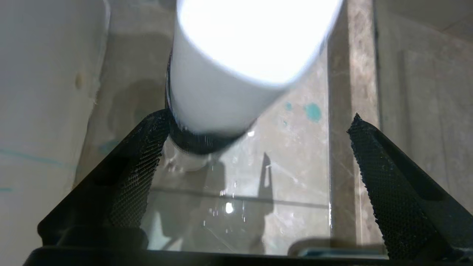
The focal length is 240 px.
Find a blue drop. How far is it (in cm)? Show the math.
Location: (313, 111)
Edges: (310, 103), (317, 122)
Size in pixels = √((317 - 310)² + (122 - 103)²) = 20 px
Actual size ≈ 3.0 cm
Distance = focal length × actual size / size in pixels = 240 × 3.0 / 20 = 36.0 cm
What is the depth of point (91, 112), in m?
0.288
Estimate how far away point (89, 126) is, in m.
0.282
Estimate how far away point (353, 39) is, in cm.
36.4
